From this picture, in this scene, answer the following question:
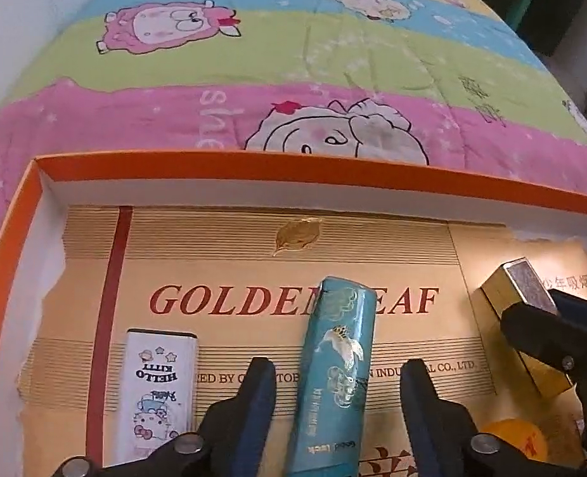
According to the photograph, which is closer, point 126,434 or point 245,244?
point 126,434

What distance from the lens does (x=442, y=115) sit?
238 millimetres

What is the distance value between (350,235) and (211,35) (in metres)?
0.204

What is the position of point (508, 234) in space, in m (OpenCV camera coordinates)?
(0.110, -0.004, 0.181)

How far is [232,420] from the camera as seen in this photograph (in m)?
0.090

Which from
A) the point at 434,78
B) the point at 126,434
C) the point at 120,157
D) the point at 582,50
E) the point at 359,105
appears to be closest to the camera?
the point at 126,434

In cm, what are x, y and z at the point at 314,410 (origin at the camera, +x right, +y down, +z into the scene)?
(0.5, 5.2, 11.1)

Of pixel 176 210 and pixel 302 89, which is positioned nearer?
pixel 176 210

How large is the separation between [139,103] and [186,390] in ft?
0.560

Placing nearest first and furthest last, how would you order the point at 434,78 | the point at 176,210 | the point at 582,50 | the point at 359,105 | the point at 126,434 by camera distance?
the point at 126,434 < the point at 176,210 < the point at 359,105 < the point at 434,78 < the point at 582,50

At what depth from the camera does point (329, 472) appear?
9.9 centimetres

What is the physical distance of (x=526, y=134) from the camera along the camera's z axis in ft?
0.819

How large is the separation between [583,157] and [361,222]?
22.9 cm

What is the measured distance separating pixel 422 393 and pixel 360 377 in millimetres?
31

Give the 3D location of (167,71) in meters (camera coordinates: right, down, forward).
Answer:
(-0.084, -0.109, 0.231)

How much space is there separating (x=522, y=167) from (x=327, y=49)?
0.535 feet

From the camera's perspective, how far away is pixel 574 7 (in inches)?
55.46

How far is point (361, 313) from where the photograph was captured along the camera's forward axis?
0.133 m

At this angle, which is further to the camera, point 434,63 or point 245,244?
point 434,63

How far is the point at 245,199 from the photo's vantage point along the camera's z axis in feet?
0.532

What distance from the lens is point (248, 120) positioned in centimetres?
20.7

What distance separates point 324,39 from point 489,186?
0.190 metres

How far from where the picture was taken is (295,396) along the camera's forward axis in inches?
4.92
